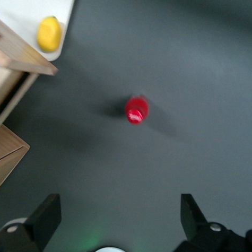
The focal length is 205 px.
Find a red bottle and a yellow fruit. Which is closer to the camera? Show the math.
Red bottle: at (135, 110), depth ~ 39.0 cm
Yellow fruit: at (50, 33), depth ~ 48.5 cm
Depths: 39.0 < 48.5
Closer: red bottle
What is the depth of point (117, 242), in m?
0.682
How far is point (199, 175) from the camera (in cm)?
60.6
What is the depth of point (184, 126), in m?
0.571
